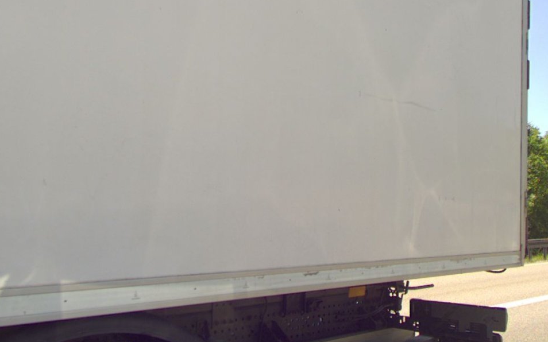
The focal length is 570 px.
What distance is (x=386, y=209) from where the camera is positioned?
278 cm

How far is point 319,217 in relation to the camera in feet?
7.82

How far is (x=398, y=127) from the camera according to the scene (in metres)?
2.86

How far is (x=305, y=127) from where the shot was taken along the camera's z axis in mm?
2278

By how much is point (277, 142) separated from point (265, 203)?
22 centimetres

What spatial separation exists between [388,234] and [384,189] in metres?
0.21

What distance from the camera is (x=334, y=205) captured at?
248 cm

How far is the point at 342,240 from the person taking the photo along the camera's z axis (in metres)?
2.53

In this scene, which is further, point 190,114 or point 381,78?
point 381,78

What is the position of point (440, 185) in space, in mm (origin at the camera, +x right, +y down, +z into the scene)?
(896, 79, 3113)

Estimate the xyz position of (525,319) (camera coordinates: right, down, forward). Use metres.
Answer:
(3.72, 2.12, 8.48)

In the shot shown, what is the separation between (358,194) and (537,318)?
7139 millimetres

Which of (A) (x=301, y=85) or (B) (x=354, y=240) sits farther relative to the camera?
(B) (x=354, y=240)

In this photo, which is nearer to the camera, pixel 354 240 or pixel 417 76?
pixel 354 240

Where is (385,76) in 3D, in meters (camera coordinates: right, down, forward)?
(0.53, -0.43, 2.79)

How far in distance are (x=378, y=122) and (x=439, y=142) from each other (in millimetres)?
529

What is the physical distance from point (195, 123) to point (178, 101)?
0.09 meters

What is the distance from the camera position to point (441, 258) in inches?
118

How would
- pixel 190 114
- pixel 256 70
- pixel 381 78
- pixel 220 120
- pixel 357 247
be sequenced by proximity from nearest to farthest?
pixel 190 114, pixel 220 120, pixel 256 70, pixel 357 247, pixel 381 78

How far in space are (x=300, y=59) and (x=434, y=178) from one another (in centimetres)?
118

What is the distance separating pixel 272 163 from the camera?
225 centimetres

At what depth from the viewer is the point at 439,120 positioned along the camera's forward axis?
3.12m

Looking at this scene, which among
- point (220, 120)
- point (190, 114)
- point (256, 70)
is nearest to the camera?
point (190, 114)
